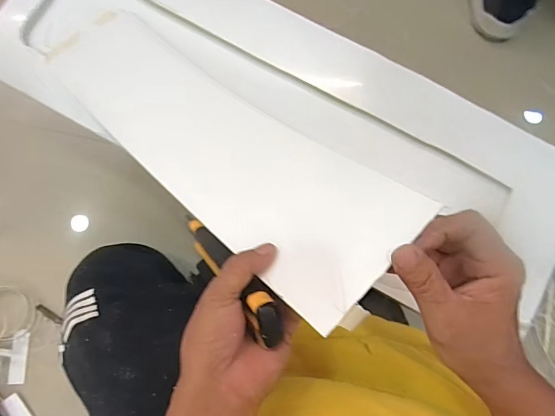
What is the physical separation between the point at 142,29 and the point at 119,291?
336 millimetres

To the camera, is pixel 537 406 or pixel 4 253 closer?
pixel 537 406

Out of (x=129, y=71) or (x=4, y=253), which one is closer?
(x=129, y=71)

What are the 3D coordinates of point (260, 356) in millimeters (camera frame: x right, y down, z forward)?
(-13, 106, 292)

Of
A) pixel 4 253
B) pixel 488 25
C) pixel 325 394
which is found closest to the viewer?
pixel 325 394

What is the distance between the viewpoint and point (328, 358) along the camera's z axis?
387mm

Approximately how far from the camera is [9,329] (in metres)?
0.65

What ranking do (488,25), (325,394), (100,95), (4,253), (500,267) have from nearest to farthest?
(500,267) → (325,394) → (100,95) → (4,253) → (488,25)

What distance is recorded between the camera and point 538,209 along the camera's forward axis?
481mm

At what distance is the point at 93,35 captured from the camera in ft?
1.60

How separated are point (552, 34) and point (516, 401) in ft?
2.68

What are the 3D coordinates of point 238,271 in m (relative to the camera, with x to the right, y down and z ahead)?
(-0.029, 0.047, 0.299)

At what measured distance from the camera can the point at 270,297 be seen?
0.30 metres

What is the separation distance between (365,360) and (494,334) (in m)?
0.14

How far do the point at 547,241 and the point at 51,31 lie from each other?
2.054 feet

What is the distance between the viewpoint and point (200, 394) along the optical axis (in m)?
0.28

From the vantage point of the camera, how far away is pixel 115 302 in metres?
0.52

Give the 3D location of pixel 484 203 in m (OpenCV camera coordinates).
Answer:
(0.237, -0.005, 0.489)

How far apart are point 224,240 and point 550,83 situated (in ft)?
2.61

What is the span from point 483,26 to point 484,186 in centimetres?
50.1

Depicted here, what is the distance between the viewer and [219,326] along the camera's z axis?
0.926 ft

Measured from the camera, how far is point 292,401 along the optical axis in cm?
33.7
